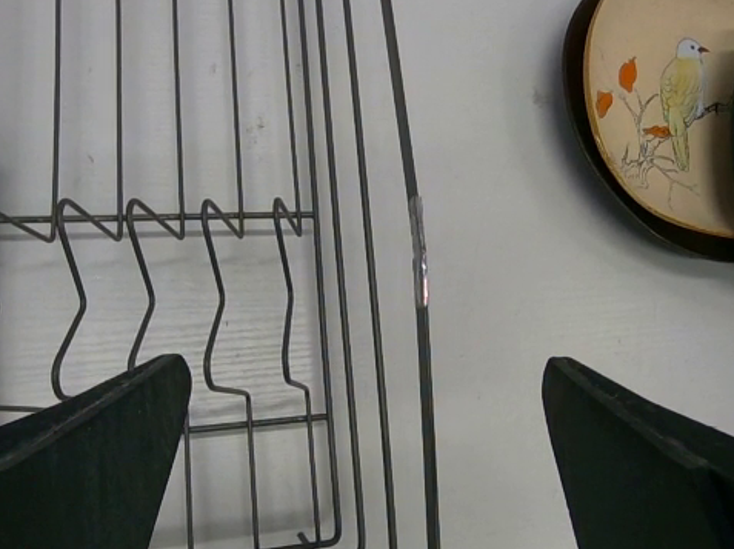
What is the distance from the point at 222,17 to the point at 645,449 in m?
0.360

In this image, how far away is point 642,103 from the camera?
40.1 centimetres

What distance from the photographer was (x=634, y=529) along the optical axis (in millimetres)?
93

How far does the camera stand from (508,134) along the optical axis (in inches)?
15.59

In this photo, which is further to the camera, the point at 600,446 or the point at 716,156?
the point at 716,156

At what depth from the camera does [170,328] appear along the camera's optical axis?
12.61 inches

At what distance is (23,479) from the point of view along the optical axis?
0.084 metres

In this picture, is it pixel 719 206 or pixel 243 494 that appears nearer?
pixel 243 494

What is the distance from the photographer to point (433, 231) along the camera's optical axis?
0.367m

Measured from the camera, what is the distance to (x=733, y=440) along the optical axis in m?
0.087

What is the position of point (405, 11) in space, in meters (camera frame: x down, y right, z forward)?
(-0.174, 0.026, 0.403)

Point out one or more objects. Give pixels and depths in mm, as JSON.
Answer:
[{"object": "cream plate", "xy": [663, 91], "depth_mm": 409}]

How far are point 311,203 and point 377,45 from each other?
11.8 cm

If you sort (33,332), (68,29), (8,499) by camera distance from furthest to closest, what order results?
(68,29) > (33,332) > (8,499)

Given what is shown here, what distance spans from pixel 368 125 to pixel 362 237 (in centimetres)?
7.3

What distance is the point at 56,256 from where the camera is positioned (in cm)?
31.7

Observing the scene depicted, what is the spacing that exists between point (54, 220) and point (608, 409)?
0.303m

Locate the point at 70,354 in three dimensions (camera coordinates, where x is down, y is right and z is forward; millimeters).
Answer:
(41, -150, 307)
